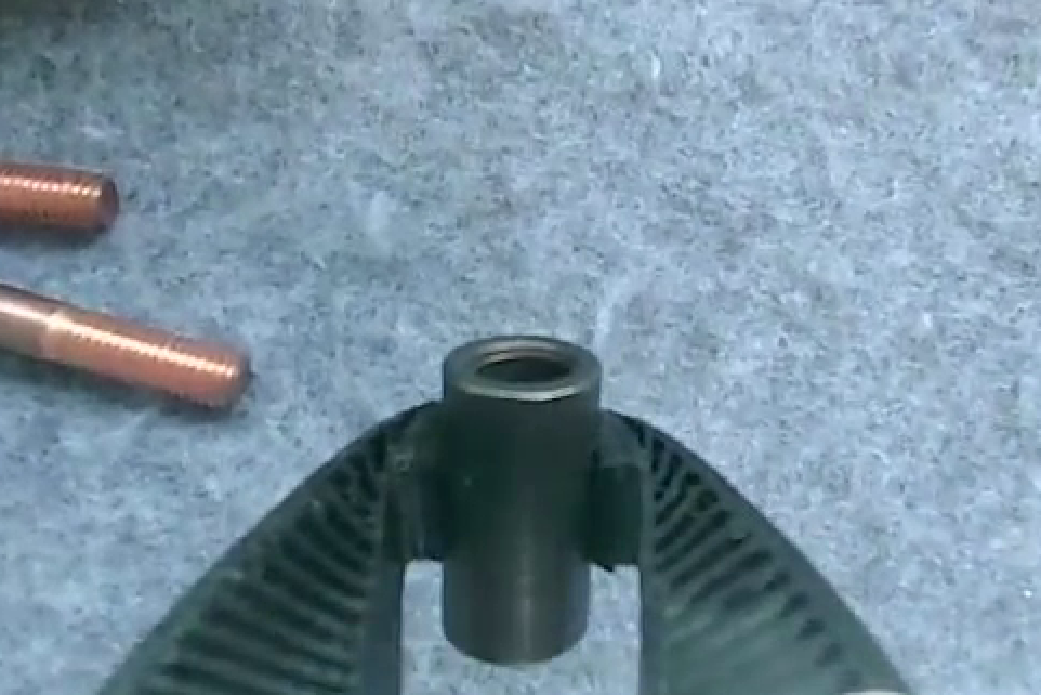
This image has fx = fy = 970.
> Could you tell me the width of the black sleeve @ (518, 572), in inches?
about 0.7 inches
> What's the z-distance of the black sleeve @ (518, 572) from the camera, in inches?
about 4.6 inches
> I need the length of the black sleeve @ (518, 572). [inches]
about 1.6 inches
